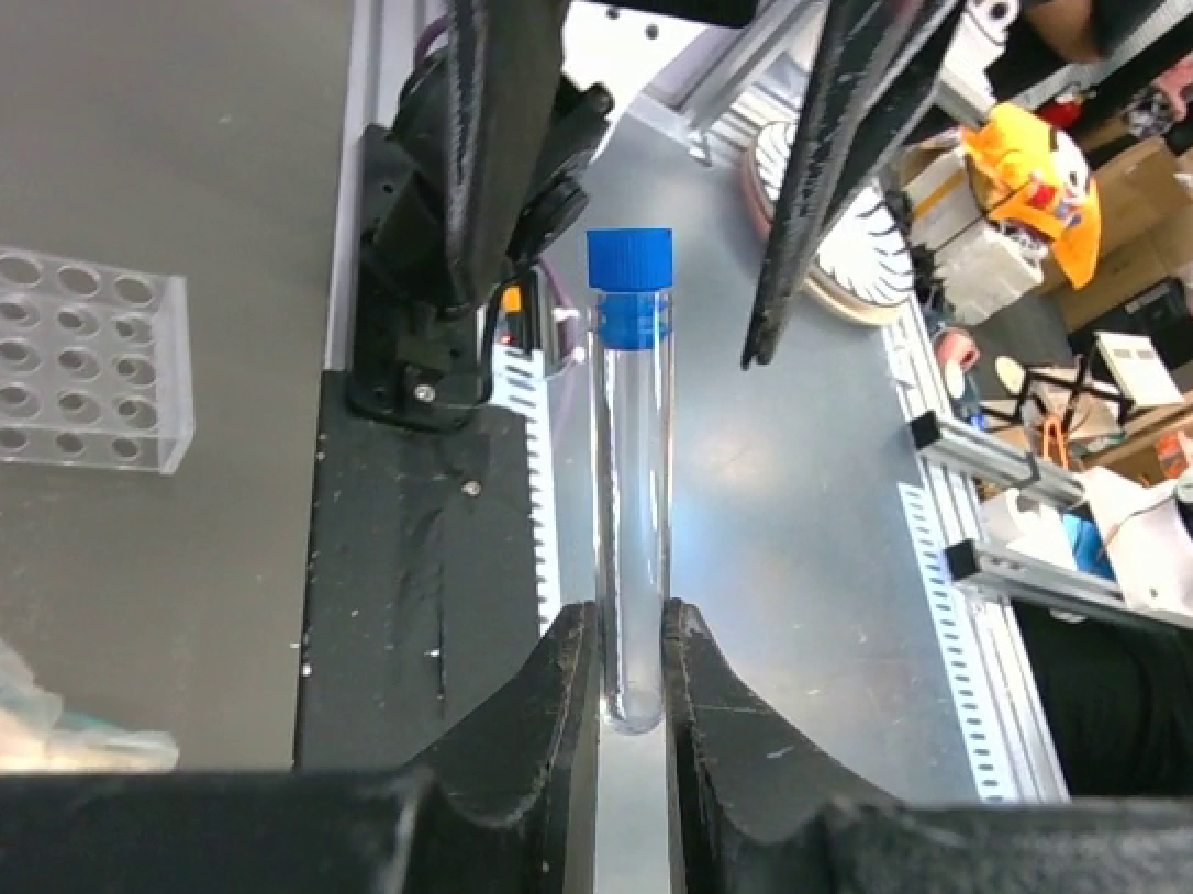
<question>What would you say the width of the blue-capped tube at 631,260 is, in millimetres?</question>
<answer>I'd say 12 millimetres.</answer>
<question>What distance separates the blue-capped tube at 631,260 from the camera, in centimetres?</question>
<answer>Roughly 11.9 centimetres from the viewpoint.</answer>
